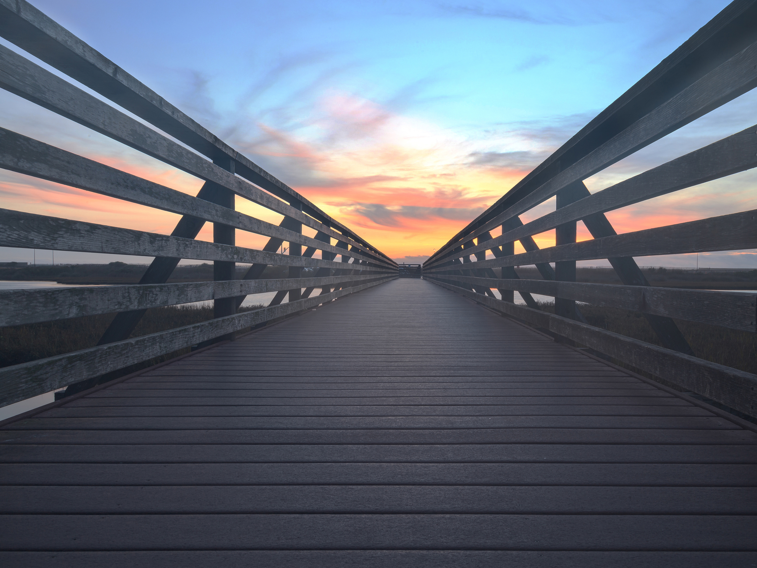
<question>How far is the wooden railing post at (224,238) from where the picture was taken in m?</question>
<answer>3.54</answer>
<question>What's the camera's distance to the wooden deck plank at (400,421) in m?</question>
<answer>2.19</answer>
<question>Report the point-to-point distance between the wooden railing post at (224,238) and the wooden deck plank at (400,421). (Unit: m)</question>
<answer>1.91</answer>
